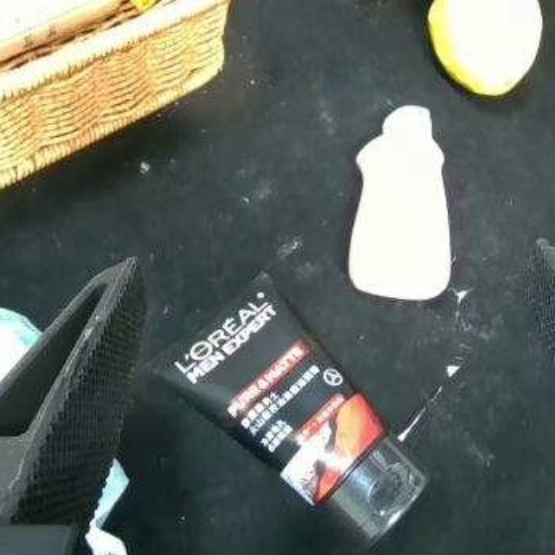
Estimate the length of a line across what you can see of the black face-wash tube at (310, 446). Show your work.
Real span ≈ 12.1 cm
Endpoints: (210, 323), (381, 533)
Span in the image = √((381 - 210)² + (533 - 323)²) = 271 px
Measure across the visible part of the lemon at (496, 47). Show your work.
Real span ≈ 6.3 cm
Endpoints: (434, 47), (536, 47)
Span in the image = 536 - 434 = 102 px
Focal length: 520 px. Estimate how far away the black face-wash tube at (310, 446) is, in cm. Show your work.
Distance = focal length · real span / span in the image = 520 · 12.1 / 271 = 23.2 cm
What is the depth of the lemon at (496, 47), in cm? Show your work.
Distance = focal length · real span / span in the image = 520 · 6.3 / 102 = 32.1 cm
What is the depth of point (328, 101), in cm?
32.0
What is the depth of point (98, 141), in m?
0.276
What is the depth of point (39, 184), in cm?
26.1
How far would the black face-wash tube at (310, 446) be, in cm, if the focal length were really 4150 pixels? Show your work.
Distance = focal length · real span / span in the image = 4150 · 12.1 / 271 = 185.3 cm
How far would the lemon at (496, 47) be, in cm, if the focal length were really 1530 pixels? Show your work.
Distance = focal length · real span / span in the image = 1530 · 6.3 / 102 = 94.5 cm
